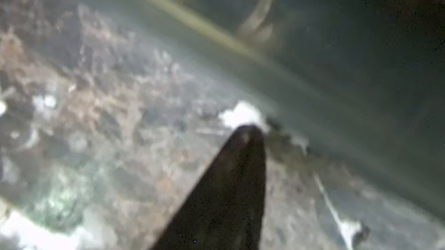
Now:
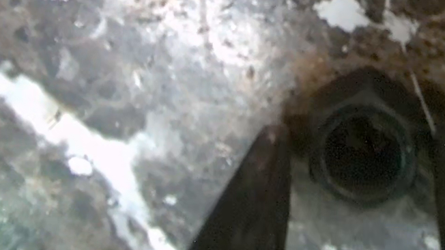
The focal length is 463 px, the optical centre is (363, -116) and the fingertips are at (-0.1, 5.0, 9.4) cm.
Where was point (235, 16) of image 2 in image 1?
[148, 126]
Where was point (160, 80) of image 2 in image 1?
[90, 182]
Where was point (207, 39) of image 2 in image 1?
[127, 146]
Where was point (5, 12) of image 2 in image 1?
out of view
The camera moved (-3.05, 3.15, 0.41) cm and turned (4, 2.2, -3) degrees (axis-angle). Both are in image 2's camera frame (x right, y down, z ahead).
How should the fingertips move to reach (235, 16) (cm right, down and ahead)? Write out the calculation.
In image 1: (148, 126)
Lens distortion: small
With the camera's turn undone = (148, 126) rotated by (-4, -2.2, 3) degrees = (103, 161)
Shift in y = 161 − 16 = 145 px
Pixels from centre = 161 − (-116) = 277 px
Depth = (focal length × move down − pixels from centre × move ahead) ÷ shift = (463 × 3.15 − 277 × 0.41) ÷ 145 = (1458.45 − 113.57) ÷ 145 = 1344.88 ÷ 145 = 9.3 cm
Right of the camera ≈ -2.6 cm
Down from the camera ≈ 2.5 cm
From the fingertips = (right, down, depth) − fingertips = (-2.6, 2.5, 9.3) − (-0.1, 5.0, 9.4) = (-2.5, -2.5, -0.1) cm
Between the fingers? no
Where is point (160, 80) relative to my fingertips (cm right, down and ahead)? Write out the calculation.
In image 1: (90, 182)
Lens distortion: small
With the camera's turn undone = (90, 182) rotated by (-4, -2.2, 3) degrees = (34, 222)
Shift in y = 222 − 80 = 142 px
Pixels from centre = 222 − (-116) = 338 px
Depth = (focal length × move down − pixels from centre × move ahead) ÷ shift = (463 × 3.15 − 338 × 0.41) ÷ 142 = (1458.45 − 138.58) ÷ 142 = 1319.87 ÷ 142 = 9.3 cm
Right of the camera ≈ -4.1 cm
Down from the camera ≈ 3.7 cm
From the fingertips = (right, down, depth) − fingertips = (-4.1, 3.7, 9.3) − (-0.1, 5.0, 9.4) = (-4.0, -1.3, -0.1) cm
Between the fingers? maybe
